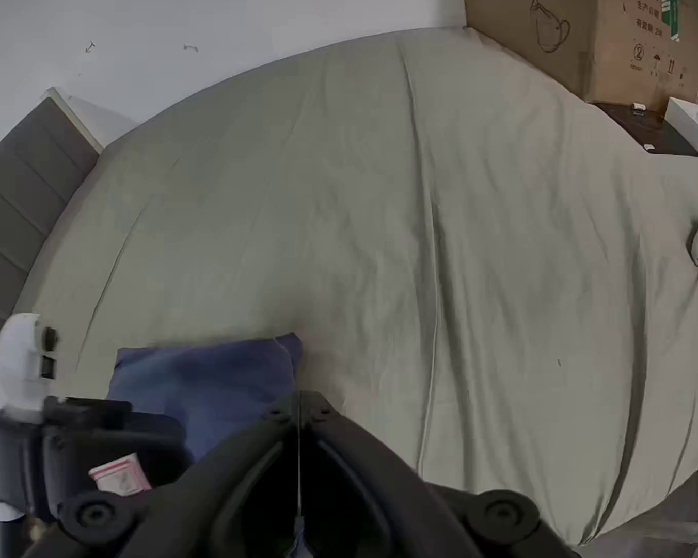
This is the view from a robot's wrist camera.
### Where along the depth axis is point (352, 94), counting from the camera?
19.7 in.

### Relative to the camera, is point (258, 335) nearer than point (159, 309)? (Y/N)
Y.

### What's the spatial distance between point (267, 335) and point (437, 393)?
6.5 in.

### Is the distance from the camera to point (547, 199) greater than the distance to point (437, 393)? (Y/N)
Y.

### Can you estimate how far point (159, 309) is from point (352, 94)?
20.0 in.

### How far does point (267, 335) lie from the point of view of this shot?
10.8 in.

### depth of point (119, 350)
10.6 in.

